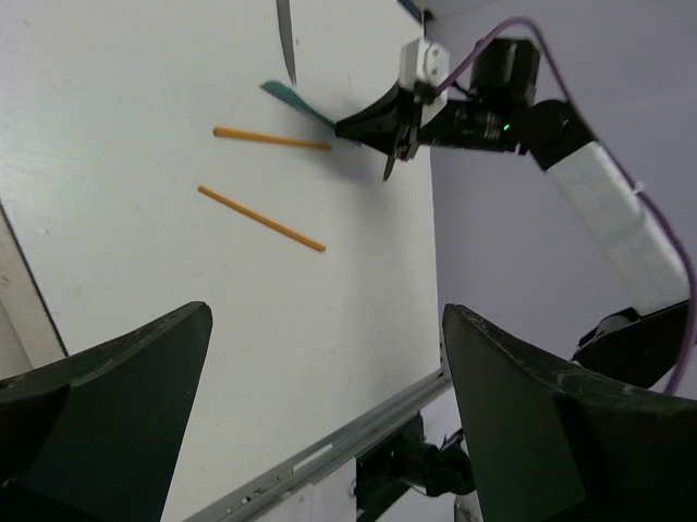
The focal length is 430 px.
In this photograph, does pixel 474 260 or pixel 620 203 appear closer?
pixel 620 203

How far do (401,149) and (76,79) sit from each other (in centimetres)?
33.8

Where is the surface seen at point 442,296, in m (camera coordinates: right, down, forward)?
(0.213, 0.065, 0.893)

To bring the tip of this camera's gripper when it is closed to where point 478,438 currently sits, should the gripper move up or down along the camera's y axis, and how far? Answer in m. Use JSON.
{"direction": "down", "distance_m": 0.029}

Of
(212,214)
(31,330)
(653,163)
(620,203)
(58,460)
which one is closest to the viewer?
(58,460)

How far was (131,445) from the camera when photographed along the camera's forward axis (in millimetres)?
96

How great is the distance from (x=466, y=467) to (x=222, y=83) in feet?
1.79

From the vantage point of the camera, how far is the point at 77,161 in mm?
300

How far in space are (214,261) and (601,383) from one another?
0.36 meters

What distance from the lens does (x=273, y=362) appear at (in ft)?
1.50

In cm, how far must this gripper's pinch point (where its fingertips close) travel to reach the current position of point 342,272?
41.6

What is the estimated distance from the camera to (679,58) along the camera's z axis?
0.66m

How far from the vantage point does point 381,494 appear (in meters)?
0.62

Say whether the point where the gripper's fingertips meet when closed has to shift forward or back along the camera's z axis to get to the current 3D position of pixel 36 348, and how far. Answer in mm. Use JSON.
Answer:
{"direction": "forward", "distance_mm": 127}

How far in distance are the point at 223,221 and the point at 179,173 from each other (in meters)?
0.06

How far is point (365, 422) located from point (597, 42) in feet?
2.40

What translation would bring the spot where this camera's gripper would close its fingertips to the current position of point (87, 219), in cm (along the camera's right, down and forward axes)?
(-17.6, -5.0, 15.5)

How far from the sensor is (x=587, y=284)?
29.32 inches

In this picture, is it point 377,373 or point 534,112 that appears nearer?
point 534,112

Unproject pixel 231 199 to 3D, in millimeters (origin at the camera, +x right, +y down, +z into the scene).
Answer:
(-106, -64, 415)

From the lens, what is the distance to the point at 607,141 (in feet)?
2.35

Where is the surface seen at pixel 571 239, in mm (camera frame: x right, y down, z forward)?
(410, -45, 755)

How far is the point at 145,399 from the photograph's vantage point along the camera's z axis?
0.10 meters

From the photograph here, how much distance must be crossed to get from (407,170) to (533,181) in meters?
0.24

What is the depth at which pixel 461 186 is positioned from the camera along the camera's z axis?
861mm

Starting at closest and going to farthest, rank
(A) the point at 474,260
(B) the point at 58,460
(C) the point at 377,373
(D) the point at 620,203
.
(B) the point at 58,460
(D) the point at 620,203
(C) the point at 377,373
(A) the point at 474,260
